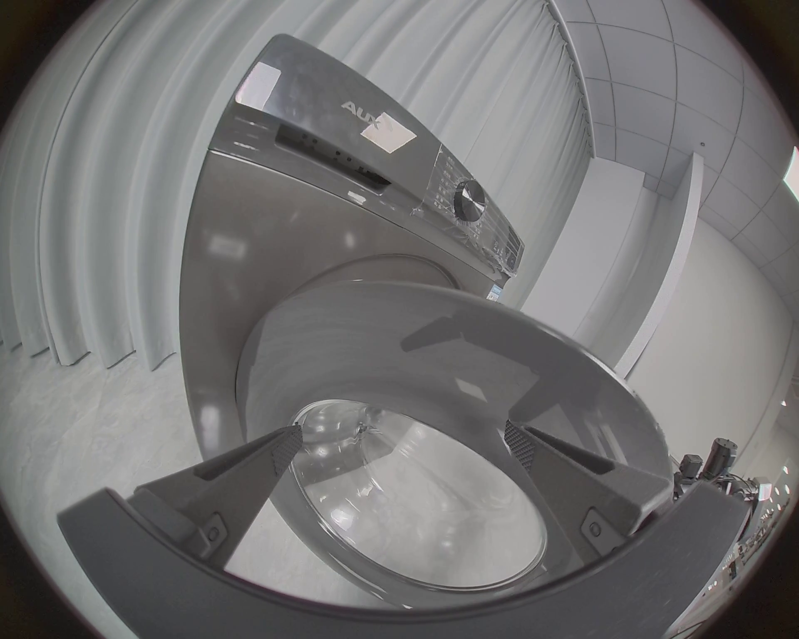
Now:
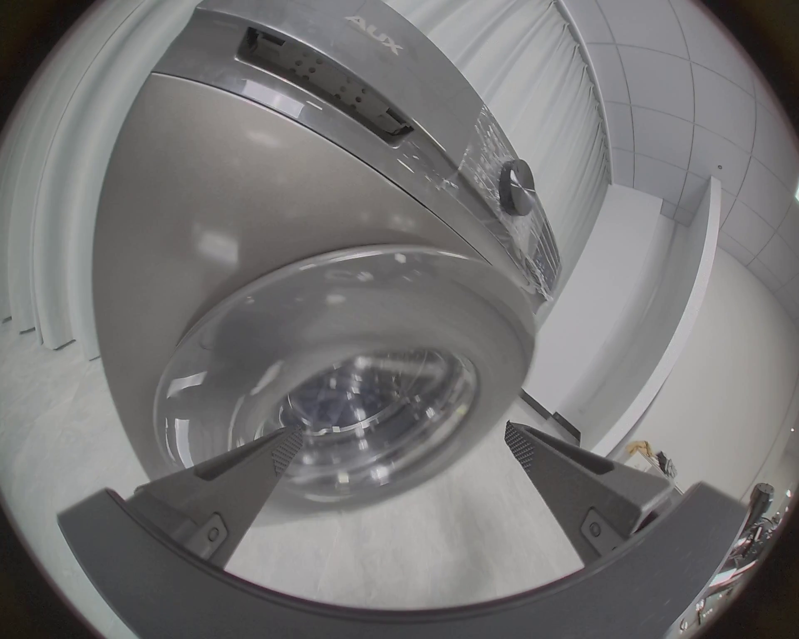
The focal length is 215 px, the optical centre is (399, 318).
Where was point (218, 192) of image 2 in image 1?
[277, 235]
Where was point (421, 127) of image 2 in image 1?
[394, 181]
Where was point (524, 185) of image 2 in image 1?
[475, 198]
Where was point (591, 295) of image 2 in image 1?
[574, 265]
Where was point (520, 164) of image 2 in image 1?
[470, 184]
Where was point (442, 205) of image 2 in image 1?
[413, 224]
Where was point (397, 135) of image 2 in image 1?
[381, 184]
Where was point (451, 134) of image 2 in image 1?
[416, 178]
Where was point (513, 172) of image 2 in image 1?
[465, 191]
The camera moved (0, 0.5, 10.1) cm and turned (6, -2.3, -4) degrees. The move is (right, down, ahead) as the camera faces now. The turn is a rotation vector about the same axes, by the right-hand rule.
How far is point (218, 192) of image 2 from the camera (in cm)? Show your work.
Match in image 1: (277, 235)
Lens distortion: too large to triangulate
Estimated depth: about 8.7 cm
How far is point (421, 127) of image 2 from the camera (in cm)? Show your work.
Match in image 1: (394, 181)
Lens distortion: too large to triangulate
Estimated depth: about 11.2 cm
